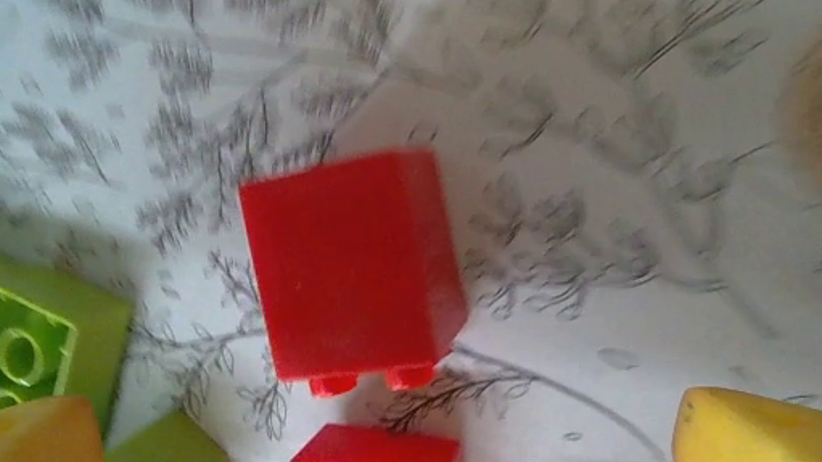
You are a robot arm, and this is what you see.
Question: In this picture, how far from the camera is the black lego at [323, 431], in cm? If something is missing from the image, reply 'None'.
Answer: None

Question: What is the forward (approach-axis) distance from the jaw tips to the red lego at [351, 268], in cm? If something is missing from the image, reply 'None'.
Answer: Around 2.6 cm.

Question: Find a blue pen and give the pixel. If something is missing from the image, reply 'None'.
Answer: None

